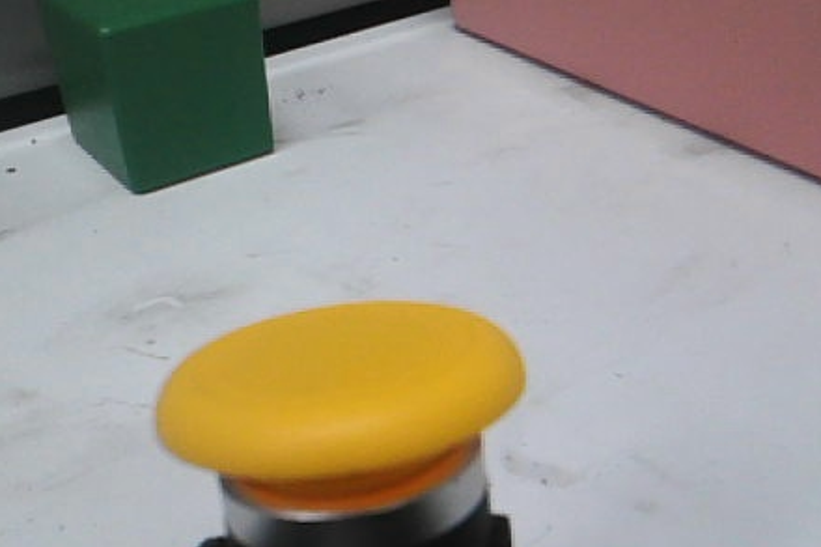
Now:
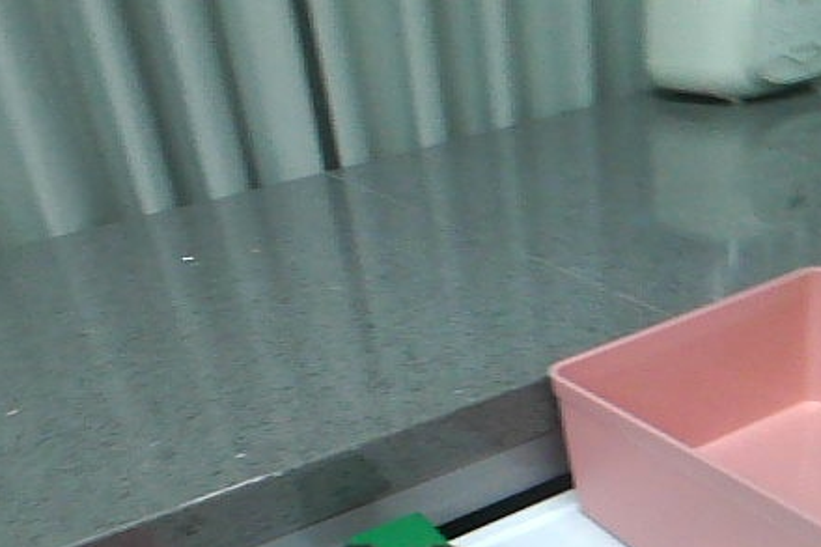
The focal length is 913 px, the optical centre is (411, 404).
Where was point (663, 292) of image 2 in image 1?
out of view
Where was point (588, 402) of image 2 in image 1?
out of view
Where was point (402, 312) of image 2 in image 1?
out of view
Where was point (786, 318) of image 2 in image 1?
out of view
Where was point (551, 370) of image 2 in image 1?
out of view
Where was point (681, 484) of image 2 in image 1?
out of view
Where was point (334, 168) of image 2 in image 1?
out of view
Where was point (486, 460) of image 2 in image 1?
out of view
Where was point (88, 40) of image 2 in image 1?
out of view
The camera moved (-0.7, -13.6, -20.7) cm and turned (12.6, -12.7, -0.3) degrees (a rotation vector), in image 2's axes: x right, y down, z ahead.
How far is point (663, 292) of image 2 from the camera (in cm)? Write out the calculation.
Same point in image 1: out of view, so can't triangulate
Depth by eye ≈ 66.5 cm
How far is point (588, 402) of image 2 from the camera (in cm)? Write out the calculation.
Same point in image 1: out of view, so can't triangulate
Depth by eye ≈ 52.2 cm
